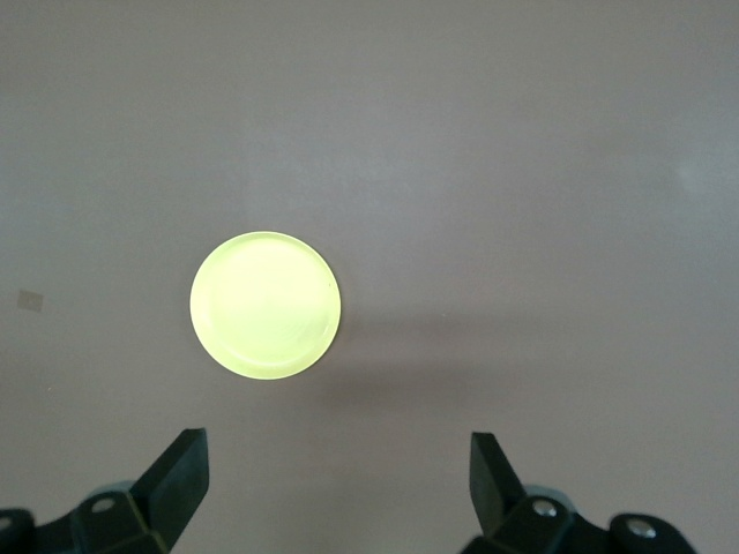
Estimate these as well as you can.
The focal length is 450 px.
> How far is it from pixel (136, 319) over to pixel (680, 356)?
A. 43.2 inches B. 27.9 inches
B.
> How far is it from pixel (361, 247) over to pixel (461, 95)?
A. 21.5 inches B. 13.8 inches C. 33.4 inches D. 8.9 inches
D.
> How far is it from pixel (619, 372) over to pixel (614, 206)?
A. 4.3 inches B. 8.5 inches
B.
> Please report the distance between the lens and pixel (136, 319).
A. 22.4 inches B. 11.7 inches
A.
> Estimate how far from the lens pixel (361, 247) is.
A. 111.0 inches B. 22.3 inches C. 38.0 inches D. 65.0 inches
B.
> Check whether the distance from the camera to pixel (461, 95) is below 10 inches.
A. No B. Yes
A.
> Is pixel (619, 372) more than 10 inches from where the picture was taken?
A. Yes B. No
A.
